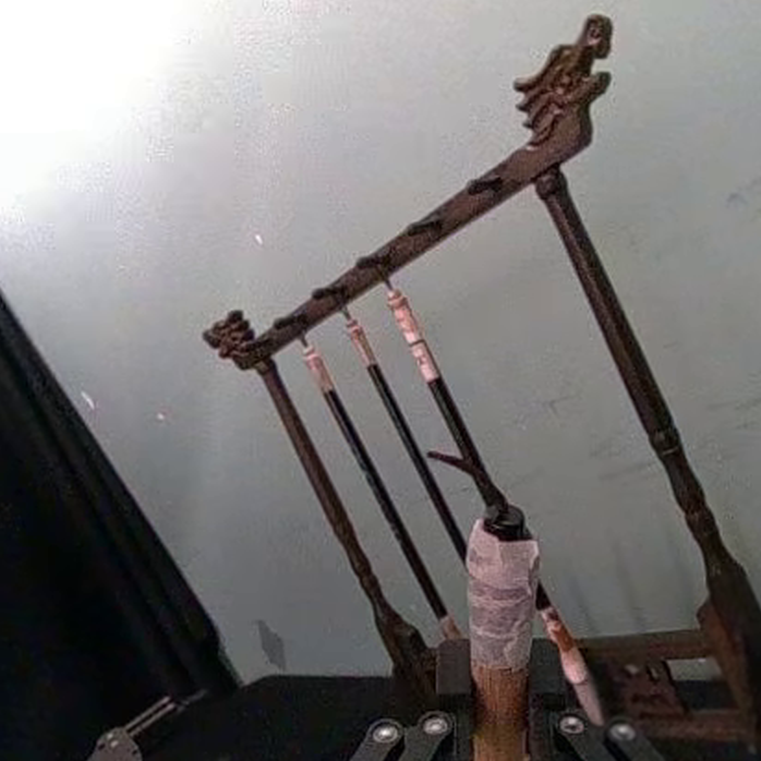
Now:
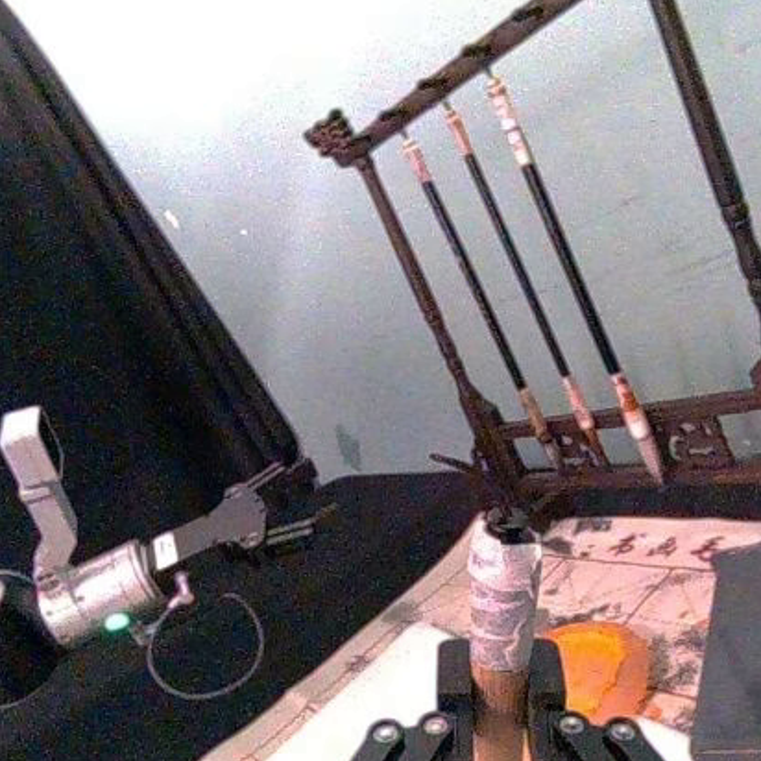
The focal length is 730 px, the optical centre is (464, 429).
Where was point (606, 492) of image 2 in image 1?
hidden
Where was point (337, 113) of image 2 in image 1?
[237, 315]
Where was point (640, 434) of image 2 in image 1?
[577, 679]
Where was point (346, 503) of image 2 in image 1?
[263, 718]
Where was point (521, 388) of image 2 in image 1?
[441, 615]
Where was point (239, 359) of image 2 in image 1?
[156, 547]
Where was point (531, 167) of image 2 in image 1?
[437, 381]
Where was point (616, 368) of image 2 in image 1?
[544, 602]
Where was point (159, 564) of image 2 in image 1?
out of view
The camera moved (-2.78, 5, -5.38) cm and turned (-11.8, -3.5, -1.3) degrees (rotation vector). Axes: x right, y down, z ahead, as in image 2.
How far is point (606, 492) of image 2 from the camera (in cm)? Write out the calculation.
Match in image 1: hidden, so can't triangulate
Depth ≈ 62.0 cm
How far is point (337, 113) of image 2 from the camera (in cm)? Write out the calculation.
Match in image 1: (237, 315)
Lens distortion: small
With the camera's turn undone = (237, 315) rotated by (11.8, 3.5, 1.3) degrees = (278, 152)
Parallax in x = 278 - 337 = -59 px
Pixels from centre = 278 - 464 = -186 px
Depth = (focal length × move right - pixels from centre × move ahead) / parallax = (730 × (-2.78) - (-186) × (-5.38)) / (-59) = (-2029.4 - 1000.68) / (-59) = -3030.08 / (-59) = 51.4 cm
